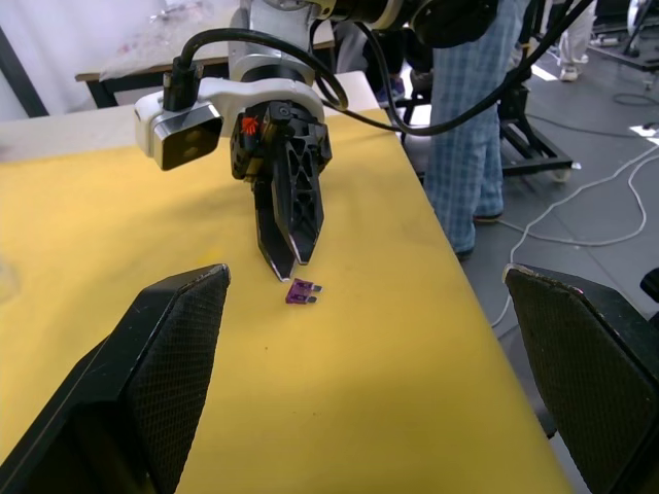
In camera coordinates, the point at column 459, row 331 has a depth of 0.218 meters.
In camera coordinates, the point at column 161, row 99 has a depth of 0.229 meters.
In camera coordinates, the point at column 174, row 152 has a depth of 0.236 meters.
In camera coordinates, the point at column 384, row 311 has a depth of 0.235 meters.
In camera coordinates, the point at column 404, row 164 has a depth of 0.376 meters.
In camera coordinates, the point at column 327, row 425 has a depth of 0.184 meters.
